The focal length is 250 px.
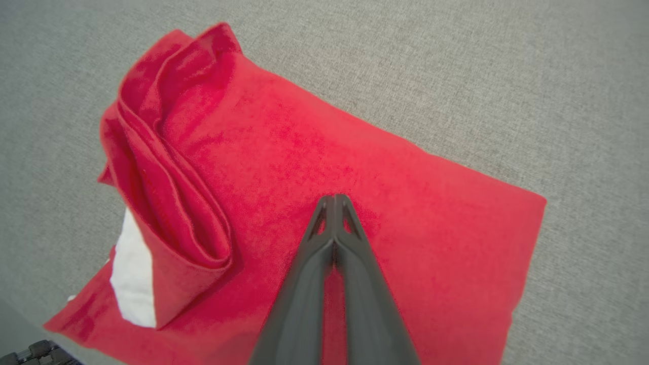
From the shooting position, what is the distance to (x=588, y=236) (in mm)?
139

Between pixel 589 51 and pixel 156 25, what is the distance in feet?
1.076

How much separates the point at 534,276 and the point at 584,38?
0.624ft

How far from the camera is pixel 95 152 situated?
0.164m

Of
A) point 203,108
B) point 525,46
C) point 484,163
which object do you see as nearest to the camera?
point 203,108

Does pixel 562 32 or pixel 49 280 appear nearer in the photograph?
pixel 49 280

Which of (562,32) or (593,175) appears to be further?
(562,32)

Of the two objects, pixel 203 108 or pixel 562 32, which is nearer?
pixel 203 108

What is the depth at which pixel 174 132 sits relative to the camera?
0.415 ft

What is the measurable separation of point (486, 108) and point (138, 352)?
25.0cm

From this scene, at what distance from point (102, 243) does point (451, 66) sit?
10.04 inches

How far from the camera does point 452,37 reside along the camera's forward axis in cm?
17.5

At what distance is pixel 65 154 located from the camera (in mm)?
165

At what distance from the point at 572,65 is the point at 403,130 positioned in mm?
140

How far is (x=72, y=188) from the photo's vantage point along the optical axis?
0.527 feet

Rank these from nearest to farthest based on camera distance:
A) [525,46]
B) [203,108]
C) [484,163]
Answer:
1. [203,108]
2. [484,163]
3. [525,46]

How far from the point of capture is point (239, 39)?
177mm

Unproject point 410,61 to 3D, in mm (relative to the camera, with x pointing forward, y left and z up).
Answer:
(169, -60, 82)

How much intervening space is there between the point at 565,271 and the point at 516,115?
3.82 inches

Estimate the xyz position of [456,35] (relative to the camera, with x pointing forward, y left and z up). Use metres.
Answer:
(0.175, -0.096, 0.104)

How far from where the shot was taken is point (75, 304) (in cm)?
13.2

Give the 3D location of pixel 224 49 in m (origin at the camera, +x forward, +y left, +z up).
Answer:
(0.133, 0.053, 0.071)

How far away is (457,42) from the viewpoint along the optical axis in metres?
0.173
